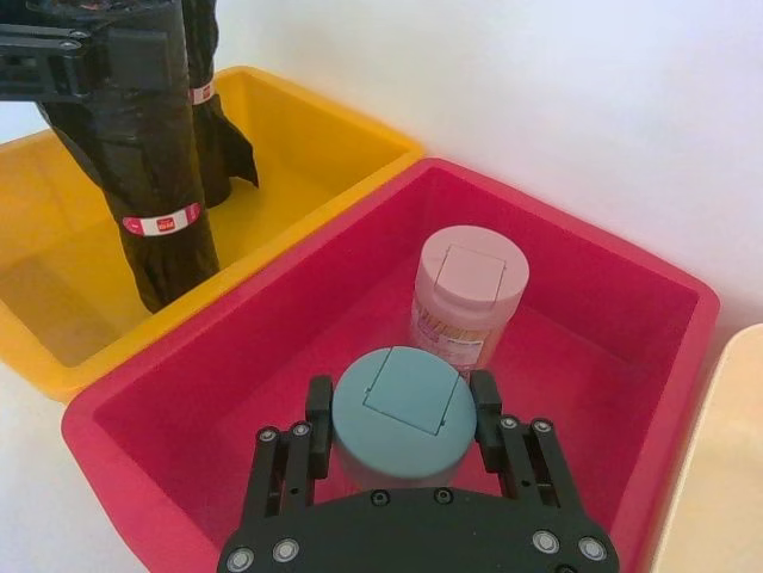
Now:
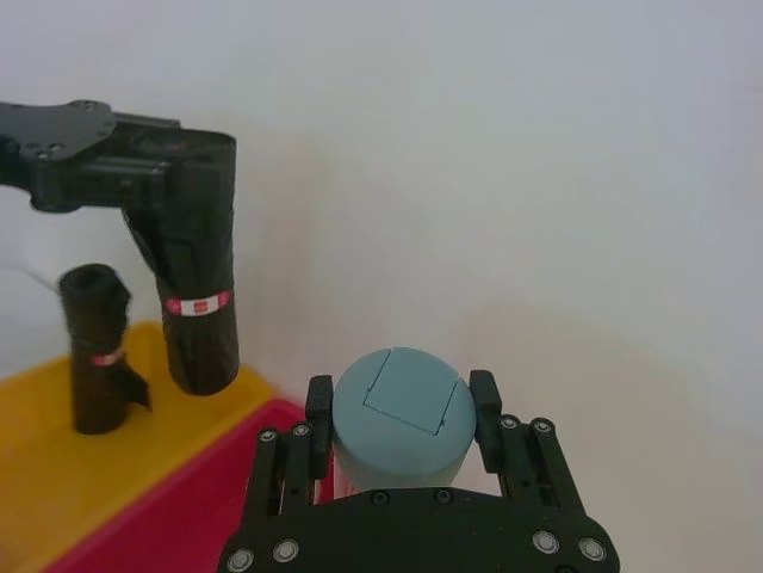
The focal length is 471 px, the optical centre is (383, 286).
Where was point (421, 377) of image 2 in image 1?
moved
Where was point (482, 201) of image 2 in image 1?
out of view
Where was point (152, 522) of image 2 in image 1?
[284, 301]
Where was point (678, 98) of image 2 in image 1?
out of view
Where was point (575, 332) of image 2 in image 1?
out of view
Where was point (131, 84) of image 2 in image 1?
out of view
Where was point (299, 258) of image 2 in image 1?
out of view
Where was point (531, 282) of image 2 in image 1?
out of view
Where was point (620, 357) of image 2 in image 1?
out of view
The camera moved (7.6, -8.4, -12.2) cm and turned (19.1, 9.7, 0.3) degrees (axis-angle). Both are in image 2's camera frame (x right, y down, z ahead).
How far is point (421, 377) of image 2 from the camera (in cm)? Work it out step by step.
In image 1: it moved, so can't triangulate
Estimated depth: about 16.2 cm
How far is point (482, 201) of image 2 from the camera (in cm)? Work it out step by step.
In image 1: out of view, so can't triangulate
Estimated depth: about 29.1 cm
